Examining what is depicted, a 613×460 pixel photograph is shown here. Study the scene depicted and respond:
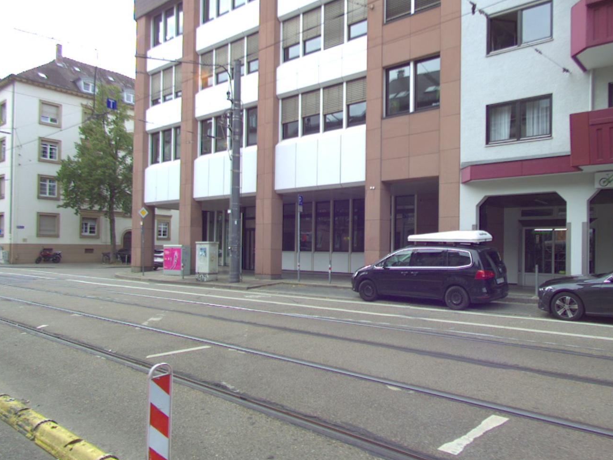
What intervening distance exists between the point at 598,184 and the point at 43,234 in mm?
43274

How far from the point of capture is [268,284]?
1962 centimetres

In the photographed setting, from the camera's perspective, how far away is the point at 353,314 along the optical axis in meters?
11.1

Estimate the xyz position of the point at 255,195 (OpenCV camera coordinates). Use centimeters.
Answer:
(-226, -154, 2176)

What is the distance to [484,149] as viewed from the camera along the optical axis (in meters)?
14.4

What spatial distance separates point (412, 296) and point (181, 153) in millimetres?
16575

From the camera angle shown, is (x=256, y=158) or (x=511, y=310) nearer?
(x=511, y=310)

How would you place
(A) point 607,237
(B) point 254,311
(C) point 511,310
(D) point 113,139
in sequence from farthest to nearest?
1. (D) point 113,139
2. (A) point 607,237
3. (C) point 511,310
4. (B) point 254,311

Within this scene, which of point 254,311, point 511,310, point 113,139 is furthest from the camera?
point 113,139

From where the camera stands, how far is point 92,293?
53.2ft

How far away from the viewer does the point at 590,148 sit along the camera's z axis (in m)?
11.3

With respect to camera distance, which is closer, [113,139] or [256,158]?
[256,158]

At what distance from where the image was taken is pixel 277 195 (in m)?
21.0

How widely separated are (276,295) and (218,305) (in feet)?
14.4

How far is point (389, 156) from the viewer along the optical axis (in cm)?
1678

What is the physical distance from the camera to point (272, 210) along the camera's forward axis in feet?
68.1

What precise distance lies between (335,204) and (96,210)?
100 feet

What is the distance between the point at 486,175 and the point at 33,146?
40613 millimetres

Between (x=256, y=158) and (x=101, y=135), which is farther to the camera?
(x=101, y=135)

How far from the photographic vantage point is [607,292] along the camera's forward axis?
9.66 metres

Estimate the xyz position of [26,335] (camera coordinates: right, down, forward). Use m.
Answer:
(-4.59, 1.70, 8.12)

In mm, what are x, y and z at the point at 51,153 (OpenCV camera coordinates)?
(-23772, -6991, 46345)

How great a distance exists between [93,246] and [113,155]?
933cm
